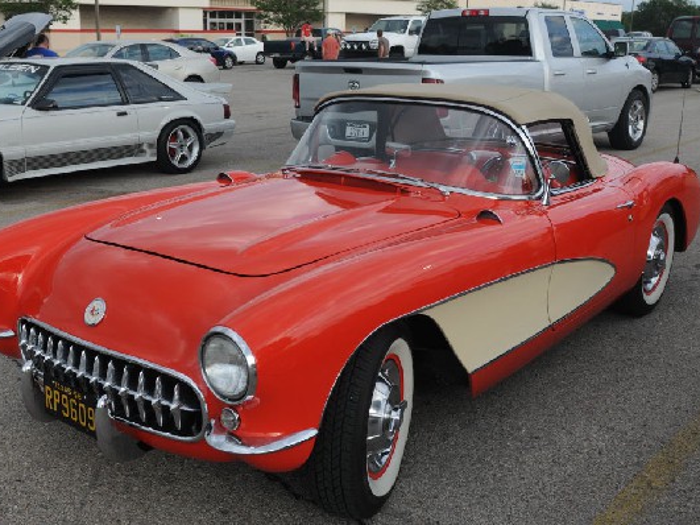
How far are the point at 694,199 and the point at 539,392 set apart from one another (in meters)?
2.04

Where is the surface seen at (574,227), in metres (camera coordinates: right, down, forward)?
(1.07, -0.17, 3.92)

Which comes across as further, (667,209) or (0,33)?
(0,33)

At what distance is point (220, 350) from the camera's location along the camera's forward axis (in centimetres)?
256

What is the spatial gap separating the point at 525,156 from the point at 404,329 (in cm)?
138

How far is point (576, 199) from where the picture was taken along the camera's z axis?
4.14m

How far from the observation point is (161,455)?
3.41m

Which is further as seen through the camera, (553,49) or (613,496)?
(553,49)

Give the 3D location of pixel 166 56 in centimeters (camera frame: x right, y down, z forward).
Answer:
(-390, -440, 1737)

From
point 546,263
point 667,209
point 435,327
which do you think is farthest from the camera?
point 667,209

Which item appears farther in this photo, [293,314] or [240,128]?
[240,128]

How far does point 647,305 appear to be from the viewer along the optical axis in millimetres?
5121

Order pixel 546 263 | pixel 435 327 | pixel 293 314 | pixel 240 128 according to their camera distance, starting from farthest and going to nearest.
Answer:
pixel 240 128
pixel 546 263
pixel 435 327
pixel 293 314

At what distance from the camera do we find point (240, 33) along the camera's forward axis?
6298cm

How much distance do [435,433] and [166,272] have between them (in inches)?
55.5

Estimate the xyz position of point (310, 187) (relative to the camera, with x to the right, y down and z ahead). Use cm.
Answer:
(-20, -37, 403)

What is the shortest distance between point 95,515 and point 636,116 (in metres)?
11.1

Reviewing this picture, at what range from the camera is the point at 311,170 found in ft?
13.8

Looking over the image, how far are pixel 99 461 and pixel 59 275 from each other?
783 millimetres

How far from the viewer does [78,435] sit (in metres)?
3.53

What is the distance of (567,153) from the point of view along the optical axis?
4.57 metres

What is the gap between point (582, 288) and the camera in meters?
4.00

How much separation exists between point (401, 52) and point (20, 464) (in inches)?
1033
